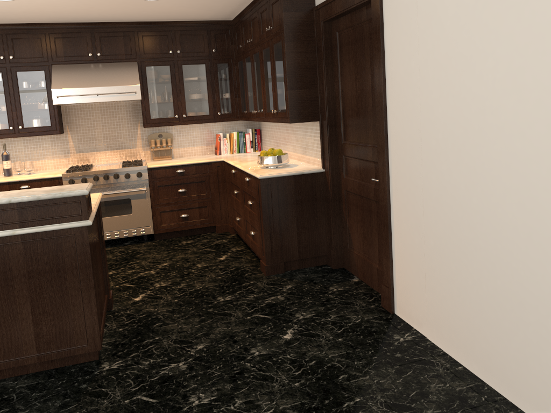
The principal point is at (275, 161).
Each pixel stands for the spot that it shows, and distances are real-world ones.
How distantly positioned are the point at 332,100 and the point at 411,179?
1.38 meters

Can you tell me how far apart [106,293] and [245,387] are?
1.59m

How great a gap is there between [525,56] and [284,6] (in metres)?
2.45

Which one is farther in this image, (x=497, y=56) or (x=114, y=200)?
(x=114, y=200)

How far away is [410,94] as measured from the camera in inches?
114

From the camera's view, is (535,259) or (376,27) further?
(376,27)

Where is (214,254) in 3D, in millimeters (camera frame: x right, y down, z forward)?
(-641, 971, 4987)

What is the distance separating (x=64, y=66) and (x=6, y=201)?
3.18 m

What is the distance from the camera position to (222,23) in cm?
591

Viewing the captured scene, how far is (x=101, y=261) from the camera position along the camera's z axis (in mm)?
3577

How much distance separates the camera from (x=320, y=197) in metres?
4.34

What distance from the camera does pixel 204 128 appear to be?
246 inches

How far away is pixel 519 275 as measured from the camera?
7.16 ft

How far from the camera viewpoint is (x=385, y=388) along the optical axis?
2.49 meters

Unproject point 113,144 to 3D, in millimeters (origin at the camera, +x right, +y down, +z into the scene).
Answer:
(-2031, -216, 5948)

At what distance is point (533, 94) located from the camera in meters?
2.01

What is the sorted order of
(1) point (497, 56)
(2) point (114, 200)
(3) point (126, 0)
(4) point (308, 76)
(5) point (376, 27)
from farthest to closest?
(2) point (114, 200)
(3) point (126, 0)
(4) point (308, 76)
(5) point (376, 27)
(1) point (497, 56)

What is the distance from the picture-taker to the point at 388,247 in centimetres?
329

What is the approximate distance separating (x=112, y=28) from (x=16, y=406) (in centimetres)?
419

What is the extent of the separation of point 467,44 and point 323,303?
2147 mm

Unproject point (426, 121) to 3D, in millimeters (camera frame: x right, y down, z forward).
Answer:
(876, -234, 2757)

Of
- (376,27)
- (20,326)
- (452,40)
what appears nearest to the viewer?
(452,40)

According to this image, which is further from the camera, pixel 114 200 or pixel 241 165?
pixel 114 200
